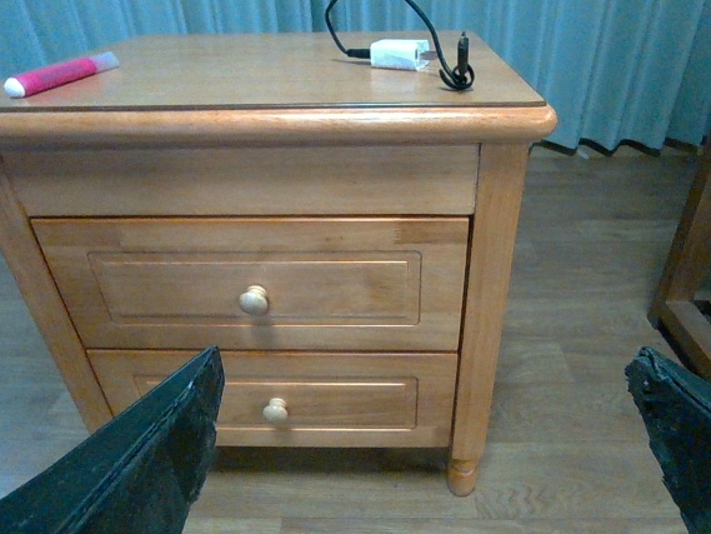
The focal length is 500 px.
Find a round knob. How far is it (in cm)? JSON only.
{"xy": [254, 300], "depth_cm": 42.8}
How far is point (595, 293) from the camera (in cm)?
97.9
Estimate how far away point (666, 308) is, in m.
0.849
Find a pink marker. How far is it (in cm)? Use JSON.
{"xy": [29, 84], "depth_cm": 38.6}
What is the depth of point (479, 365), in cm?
49.2
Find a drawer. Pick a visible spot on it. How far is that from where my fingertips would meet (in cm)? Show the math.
Where the fingertips would meet: pixel (417, 359), depth: about 10.0 cm
Drawer: pixel (348, 284), depth: about 44.1 cm
Forward = object depth - fingertip depth = 44.1 - 10.0 = 34.1 cm
Right of the fingertips: about -3.5 cm
Down from the fingertips: about 1.0 cm
Straight-line distance = sqrt(forward^2 + right^2 + down^2) = sqrt(34.1^2 + (-3.5)^2 + 1.0^2) = 34.3 cm
